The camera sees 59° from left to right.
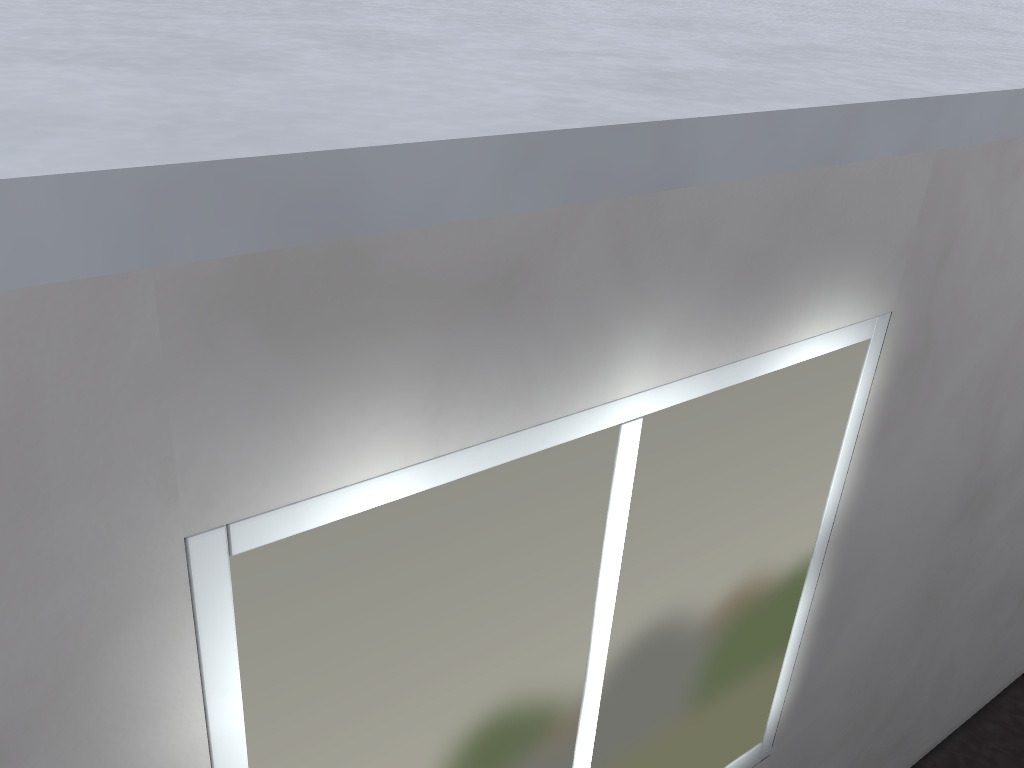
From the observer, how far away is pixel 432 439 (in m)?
1.217

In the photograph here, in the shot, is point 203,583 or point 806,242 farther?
point 806,242

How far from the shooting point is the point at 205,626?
111.3 cm

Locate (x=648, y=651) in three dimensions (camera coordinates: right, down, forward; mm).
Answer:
(272, 533, 1814)

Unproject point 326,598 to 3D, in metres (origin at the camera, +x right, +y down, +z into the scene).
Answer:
(-0.249, 0.288, 1.223)

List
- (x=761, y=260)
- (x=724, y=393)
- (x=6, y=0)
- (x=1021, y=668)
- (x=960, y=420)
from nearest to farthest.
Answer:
1. (x=761, y=260)
2. (x=724, y=393)
3. (x=6, y=0)
4. (x=960, y=420)
5. (x=1021, y=668)

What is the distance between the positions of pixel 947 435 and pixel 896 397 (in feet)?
1.214

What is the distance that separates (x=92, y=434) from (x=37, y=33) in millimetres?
1006

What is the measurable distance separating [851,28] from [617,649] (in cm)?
215.4

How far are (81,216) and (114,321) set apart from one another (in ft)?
0.358

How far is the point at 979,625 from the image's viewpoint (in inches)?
123.37

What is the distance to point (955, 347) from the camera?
6.907 feet

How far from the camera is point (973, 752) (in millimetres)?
3415

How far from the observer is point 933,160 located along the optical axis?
5.616 feet

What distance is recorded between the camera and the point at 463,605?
4.609 feet

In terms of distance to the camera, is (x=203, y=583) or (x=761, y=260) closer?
(x=203, y=583)

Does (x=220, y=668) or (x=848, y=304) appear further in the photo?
(x=848, y=304)

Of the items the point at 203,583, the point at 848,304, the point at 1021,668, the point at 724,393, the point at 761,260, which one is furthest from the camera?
the point at 1021,668

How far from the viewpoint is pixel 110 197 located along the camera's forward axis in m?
0.845

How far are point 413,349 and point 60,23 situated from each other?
44.31 inches

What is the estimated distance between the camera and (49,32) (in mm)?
1598

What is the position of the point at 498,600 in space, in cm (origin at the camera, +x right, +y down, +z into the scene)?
(-2.2, 34.6, 145.3)

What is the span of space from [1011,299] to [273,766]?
1932 millimetres
